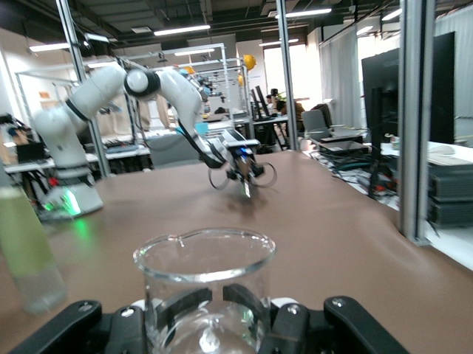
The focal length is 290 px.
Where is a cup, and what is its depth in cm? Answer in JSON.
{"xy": [208, 302], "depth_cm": 10.5}
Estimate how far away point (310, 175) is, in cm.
120.3
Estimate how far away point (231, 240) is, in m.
0.144
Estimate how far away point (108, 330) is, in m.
0.101
